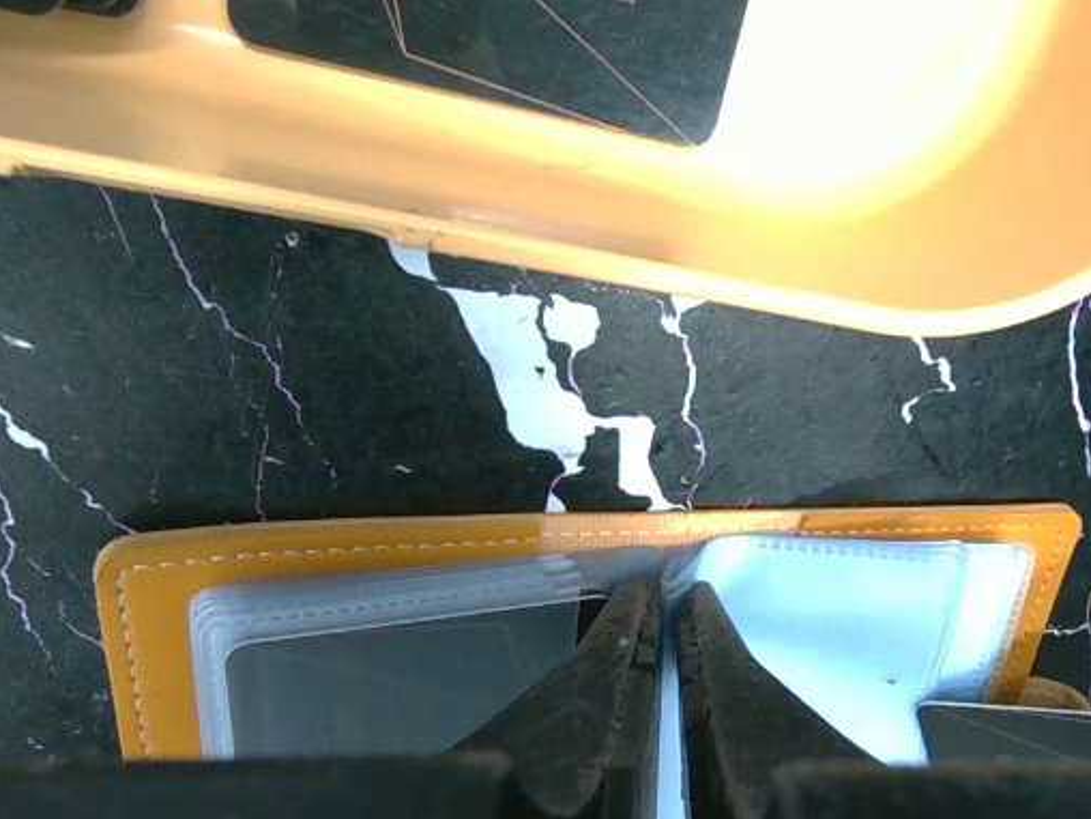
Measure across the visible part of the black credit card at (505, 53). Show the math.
Actual size ~ 4.9 cm
Endpoints: (295, 53), (733, 53)
Apparent size = 733 - 295 = 438 px
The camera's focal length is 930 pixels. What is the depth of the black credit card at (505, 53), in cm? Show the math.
Depth = focal length * actual size / apparent size = 930 * 4.9 / 438 = 10.4 cm
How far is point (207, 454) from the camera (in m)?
0.12
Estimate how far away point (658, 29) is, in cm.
10.6
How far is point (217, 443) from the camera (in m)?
0.12
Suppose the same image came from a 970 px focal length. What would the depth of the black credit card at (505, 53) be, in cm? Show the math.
Depth = focal length * actual size / apparent size = 970 * 4.9 / 438 = 10.9 cm
